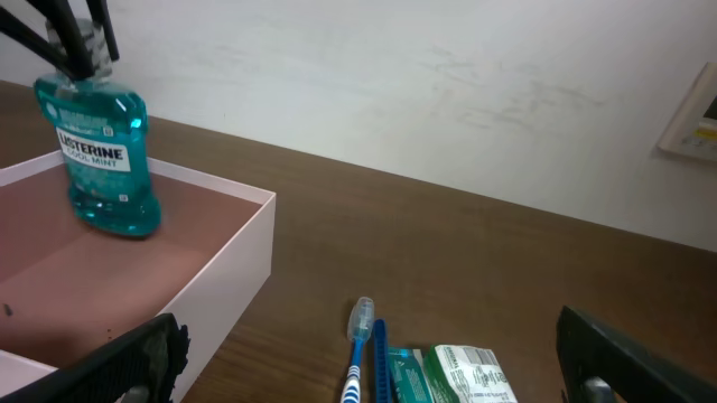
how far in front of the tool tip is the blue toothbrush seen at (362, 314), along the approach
17.1 centimeters along the approach axis.

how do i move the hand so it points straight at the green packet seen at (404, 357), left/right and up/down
The move is 3.9 centimeters to the right and 16.7 centimeters down.

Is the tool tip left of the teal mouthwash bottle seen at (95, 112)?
No.

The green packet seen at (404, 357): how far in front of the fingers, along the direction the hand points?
14.3 centimeters from the fingertips.

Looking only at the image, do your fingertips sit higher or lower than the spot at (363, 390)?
The fingertips are higher in the image.

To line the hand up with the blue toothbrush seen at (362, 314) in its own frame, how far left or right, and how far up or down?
Aligning the claw with the blue toothbrush seen at (362, 314) in the tool frame takes 0.5 centimeters to the right and 14.6 centimeters down.

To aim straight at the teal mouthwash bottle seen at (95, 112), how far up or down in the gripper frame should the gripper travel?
About 2.0 centimeters up.

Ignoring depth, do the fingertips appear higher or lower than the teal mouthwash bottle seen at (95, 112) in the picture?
The fingertips are lower in the picture.

